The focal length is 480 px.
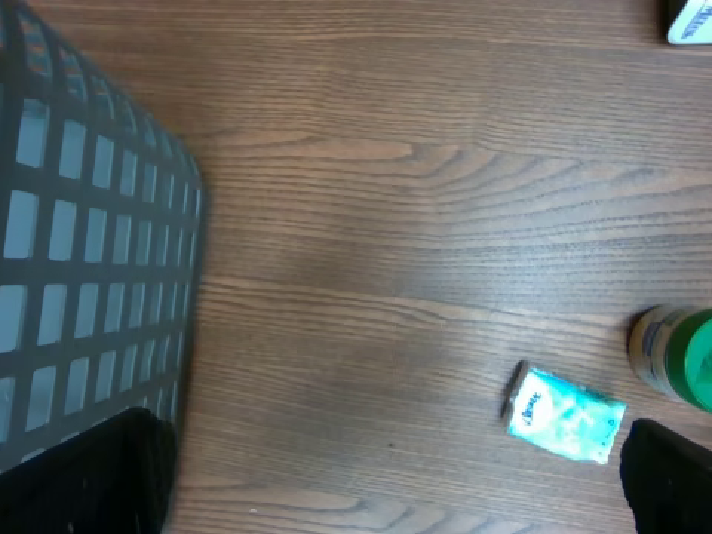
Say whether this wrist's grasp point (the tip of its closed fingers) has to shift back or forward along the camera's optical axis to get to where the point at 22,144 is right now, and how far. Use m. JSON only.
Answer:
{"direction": "forward", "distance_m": 0.094}

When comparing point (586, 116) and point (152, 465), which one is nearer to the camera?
point (152, 465)

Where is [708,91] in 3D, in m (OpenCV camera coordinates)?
(0.272, -0.136, 0.349)

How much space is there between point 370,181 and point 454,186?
2.66 inches

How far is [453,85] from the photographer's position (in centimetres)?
38.0

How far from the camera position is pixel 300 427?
0.391 m

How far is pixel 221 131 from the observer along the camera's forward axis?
16.12 inches

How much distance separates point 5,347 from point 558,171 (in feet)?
1.162

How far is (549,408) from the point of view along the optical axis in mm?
334

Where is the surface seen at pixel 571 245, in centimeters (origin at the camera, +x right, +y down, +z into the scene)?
(16.8, -1.7, 36.1)

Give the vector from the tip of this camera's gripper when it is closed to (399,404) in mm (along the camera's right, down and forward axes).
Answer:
(28, 74, 284)

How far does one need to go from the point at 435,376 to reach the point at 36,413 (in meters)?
0.257

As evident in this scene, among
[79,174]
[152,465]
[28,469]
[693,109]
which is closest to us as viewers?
[28,469]

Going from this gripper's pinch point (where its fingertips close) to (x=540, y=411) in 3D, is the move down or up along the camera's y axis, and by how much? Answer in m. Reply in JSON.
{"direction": "down", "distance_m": 0.070}

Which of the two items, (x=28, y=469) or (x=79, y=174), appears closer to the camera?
(x=28, y=469)

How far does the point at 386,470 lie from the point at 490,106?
30.1cm

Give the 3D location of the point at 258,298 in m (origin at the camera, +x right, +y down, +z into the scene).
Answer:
(-0.078, 0.026, 0.400)

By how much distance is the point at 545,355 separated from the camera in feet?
1.187

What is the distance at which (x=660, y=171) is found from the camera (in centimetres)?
35.2

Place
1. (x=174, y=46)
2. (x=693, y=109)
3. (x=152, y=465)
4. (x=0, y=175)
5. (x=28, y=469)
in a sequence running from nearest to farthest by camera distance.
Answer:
(x=28, y=469) < (x=152, y=465) < (x=0, y=175) < (x=693, y=109) < (x=174, y=46)

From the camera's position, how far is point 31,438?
0.211 meters

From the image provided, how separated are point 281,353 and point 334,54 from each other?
0.815ft

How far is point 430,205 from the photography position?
380 millimetres

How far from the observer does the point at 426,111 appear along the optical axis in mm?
383

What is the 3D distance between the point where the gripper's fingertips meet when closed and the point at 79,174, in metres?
0.199

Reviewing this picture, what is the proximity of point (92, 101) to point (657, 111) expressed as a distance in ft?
1.242

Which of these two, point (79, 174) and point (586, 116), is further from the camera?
point (586, 116)
